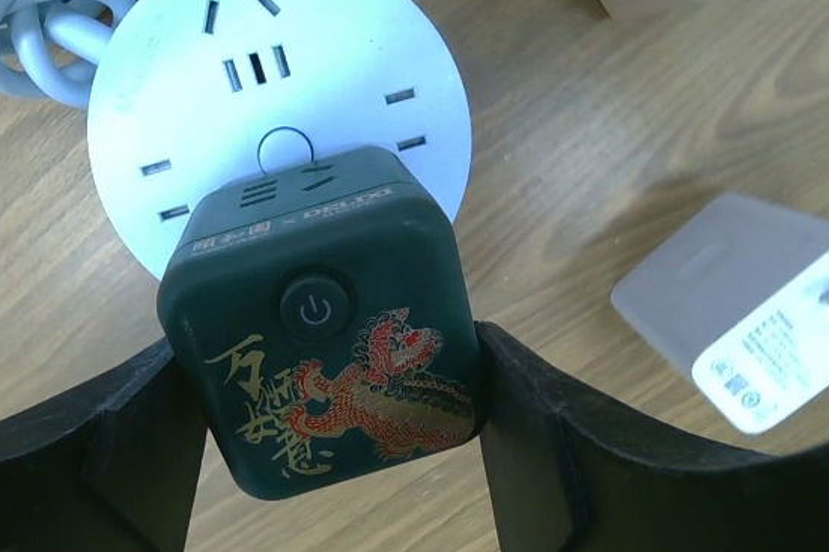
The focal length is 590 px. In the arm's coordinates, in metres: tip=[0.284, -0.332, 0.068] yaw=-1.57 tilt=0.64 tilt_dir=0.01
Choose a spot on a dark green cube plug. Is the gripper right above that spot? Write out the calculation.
Dark green cube plug: pixel (319, 334)
Going straight down, the gripper lands at: (345, 331)
Gap right in the picture ≈ -0.003 m
Gap up in the picture ≈ 0.014 m
Picture right, in the arm's axes = (cos(yaw), sin(yaw)) = (cos(-1.57), sin(-1.57)) = (0.001, -1.000)
Picture up, in the arm's axes = (-sin(yaw), cos(yaw)) = (1.000, 0.001)
Move = gap right · picture right + gap up · picture up = -0.003 · (0.001, -1.000) + 0.014 · (1.000, 0.001) = (0.014, 0.003) m
Goal = tip + move = (0.284, -0.332) + (0.014, 0.003) = (0.298, -0.329) m
Distance to move = √(0.014² + 0.003²) = 0.014 m
Lined up (within 0.02 m)? 0.014 < 0.02, so yes
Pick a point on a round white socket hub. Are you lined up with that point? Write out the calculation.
Round white socket hub: pixel (289, 65)
Going straight down, the gripper lands at: (345, 331)
Gap right in the picture ≈ -0.013 m
Gap up in the picture ≈ 0.065 m
Picture right, in the arm's axes = (cos(yaw), sin(yaw)) = (cos(-1.57), sin(-1.57)) = (0.001, -1.000)
Picture up, in the arm's axes = (-sin(yaw), cos(yaw)) = (1.000, 0.001)
Move = gap right · picture right + gap up · picture up = -0.013 · (0.001, -1.000) + 0.065 · (1.000, 0.001) = (0.065, 0.013) m
Goal = tip + move = (0.284, -0.332) + (0.065, 0.013) = (0.349, -0.319) m
Distance to move = √(0.065² + 0.013²) = 0.066 m
Lined up (within 0.02 m)? 0.066 ≥ 0.02, so no
